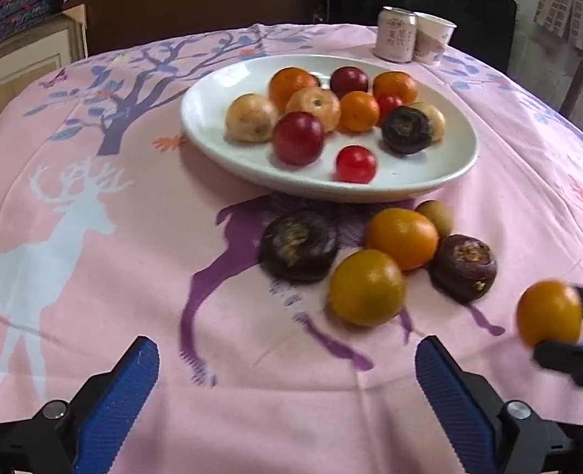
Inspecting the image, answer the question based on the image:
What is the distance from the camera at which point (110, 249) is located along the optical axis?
18.9 centimetres

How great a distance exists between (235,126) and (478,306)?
208 millimetres

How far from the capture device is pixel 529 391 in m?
0.13

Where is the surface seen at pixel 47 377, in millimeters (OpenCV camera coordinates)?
(-126, 71, 128)

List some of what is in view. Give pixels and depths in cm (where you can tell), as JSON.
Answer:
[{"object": "white plate", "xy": [428, 171]}, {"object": "paper cup", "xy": [434, 38], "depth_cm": 44.7}, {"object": "drink can", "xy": [394, 35], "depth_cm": 44.5}]

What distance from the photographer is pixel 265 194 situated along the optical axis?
23.2cm

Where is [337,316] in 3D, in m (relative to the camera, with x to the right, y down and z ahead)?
(0.024, 0.041, 0.168)

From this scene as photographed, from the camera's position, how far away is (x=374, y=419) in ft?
0.43

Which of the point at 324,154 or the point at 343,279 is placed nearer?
the point at 343,279

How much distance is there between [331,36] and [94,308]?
0.59 metres

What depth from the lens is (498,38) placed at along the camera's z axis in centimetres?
114.9

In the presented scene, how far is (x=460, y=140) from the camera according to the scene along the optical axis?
0.26 m

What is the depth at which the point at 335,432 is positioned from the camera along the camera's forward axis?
0.415ft

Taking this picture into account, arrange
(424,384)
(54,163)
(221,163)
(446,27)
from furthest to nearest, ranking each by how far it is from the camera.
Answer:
(446,27), (54,163), (221,163), (424,384)

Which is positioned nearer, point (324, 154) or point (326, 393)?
point (326, 393)

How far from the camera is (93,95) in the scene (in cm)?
36.6

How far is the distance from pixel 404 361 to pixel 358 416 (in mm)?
37

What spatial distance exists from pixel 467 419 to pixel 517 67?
1.86 m
